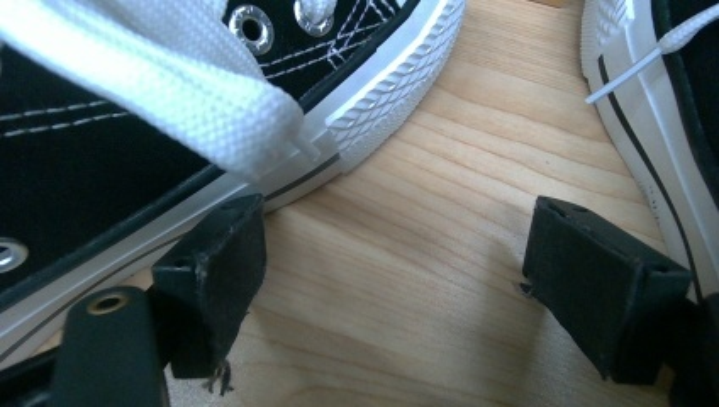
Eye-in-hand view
camera range gap the surface at x=502, y=119 over the surface at x=650, y=351: 2.6 inches.
camera range gap the surface at x=300, y=207 over the surface at x=209, y=290: 2.1 inches.
camera range gap the surface at x=533, y=60 over the surface at x=628, y=312: 3.3 inches.
the surface at x=470, y=280 depth (from camera): 4.0 inches.
